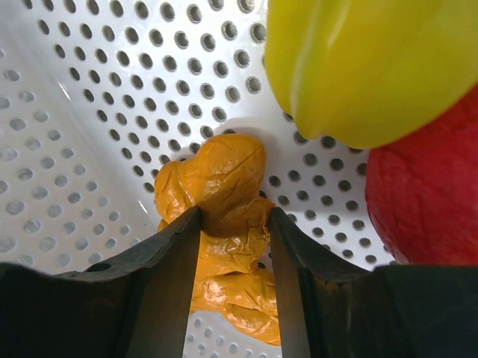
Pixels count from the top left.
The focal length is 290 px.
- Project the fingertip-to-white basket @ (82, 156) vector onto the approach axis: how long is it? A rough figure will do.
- around 3 cm
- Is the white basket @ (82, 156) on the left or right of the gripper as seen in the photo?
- left
